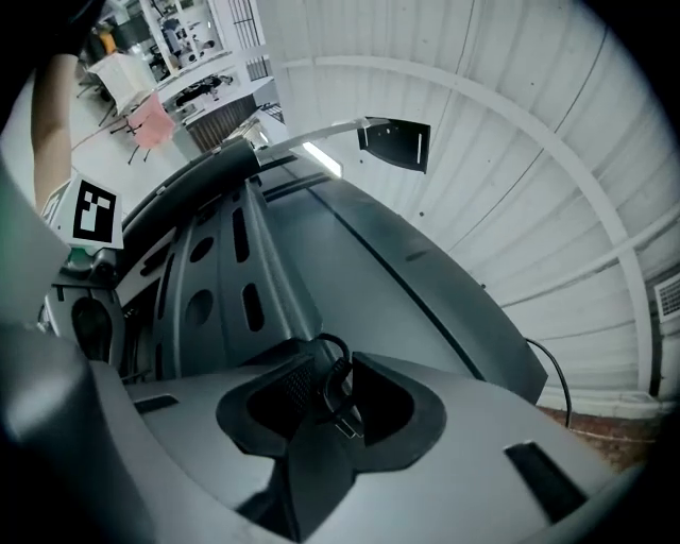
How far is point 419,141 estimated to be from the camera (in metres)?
0.276

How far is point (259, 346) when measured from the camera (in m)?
0.087

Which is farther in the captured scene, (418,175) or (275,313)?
(418,175)

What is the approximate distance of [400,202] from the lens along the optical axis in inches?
76.24

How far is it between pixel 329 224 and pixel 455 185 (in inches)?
61.07

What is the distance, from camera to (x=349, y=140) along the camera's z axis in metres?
1.977

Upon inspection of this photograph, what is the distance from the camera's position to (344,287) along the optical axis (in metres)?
0.184

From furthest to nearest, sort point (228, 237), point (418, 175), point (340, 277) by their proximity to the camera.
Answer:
point (418, 175)
point (340, 277)
point (228, 237)

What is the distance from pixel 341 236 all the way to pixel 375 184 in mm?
2333

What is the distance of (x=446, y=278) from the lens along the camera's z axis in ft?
0.636

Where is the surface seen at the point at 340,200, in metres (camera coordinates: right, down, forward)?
(0.008, -0.146, 0.306)

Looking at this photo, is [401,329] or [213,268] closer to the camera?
[213,268]

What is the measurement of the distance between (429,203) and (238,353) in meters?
1.973

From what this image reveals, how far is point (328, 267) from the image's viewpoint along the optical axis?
0.201m

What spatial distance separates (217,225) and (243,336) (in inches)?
5.08

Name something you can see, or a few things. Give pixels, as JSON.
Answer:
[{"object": "looped black cable", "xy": [336, 372]}]

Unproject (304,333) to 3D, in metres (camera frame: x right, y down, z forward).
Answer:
(-0.020, 0.037, 0.096)

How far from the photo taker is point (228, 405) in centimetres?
4.0
